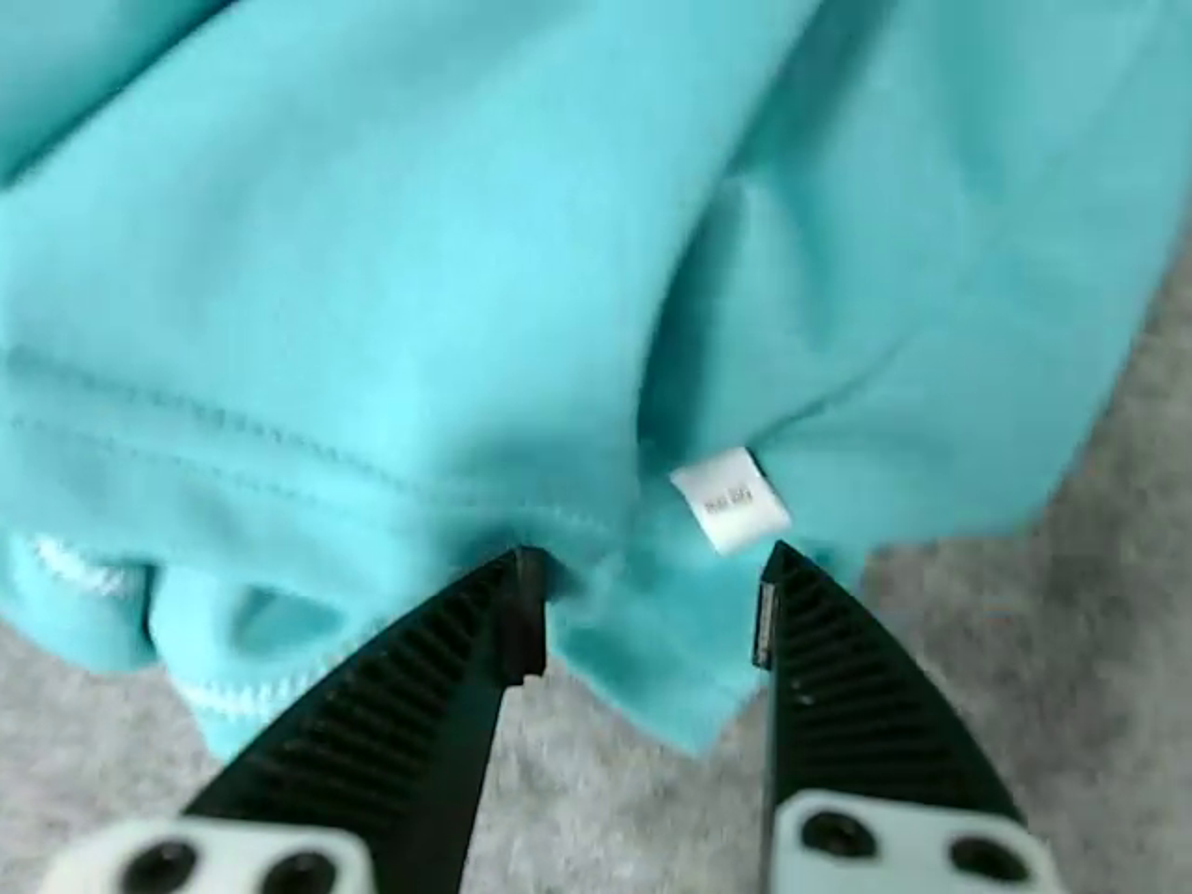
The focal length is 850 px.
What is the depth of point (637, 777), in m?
0.154
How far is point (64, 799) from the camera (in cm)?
15.9
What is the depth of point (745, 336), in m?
0.126
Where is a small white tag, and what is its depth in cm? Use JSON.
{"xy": [727, 500], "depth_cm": 13.4}
